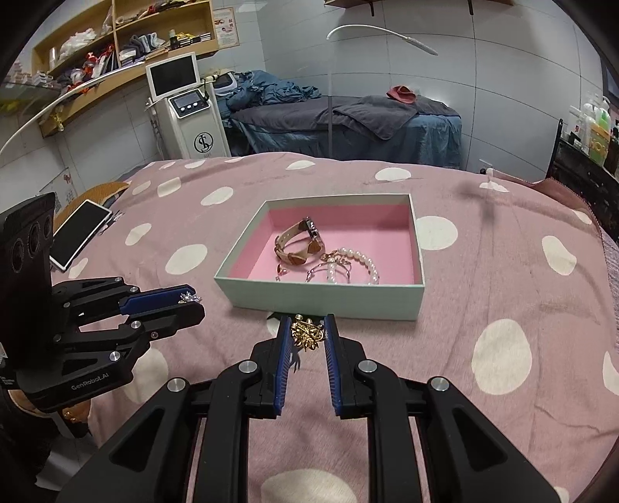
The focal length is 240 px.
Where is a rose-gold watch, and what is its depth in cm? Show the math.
Pixel: (306, 226)
Edges: (277, 255), (318, 233)
Apparent size = sqrt((318 - 277)**2 + (255 - 233)**2) = 47 px
True size ~ 5.7 cm
Depth = focal length * true size / apparent size = 240 * 5.7 / 47 = 29.1 cm
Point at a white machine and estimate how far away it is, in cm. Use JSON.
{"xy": [185, 119], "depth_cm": 109.7}
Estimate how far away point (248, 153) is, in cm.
167.7
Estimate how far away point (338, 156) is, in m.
0.894
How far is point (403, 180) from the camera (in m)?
0.380
